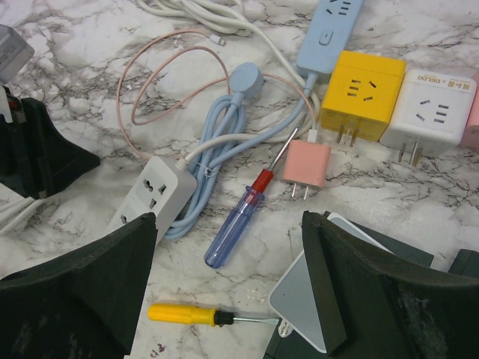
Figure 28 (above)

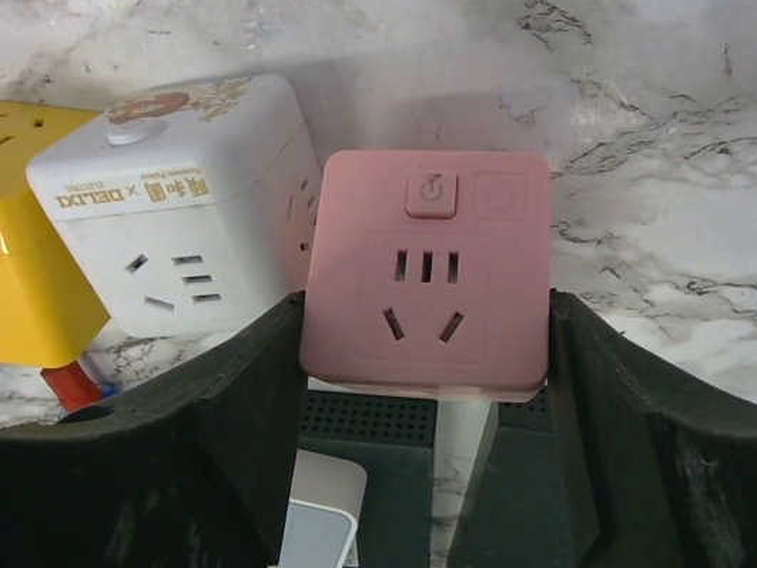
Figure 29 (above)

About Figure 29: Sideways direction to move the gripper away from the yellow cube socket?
right
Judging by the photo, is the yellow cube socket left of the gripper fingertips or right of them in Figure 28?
right
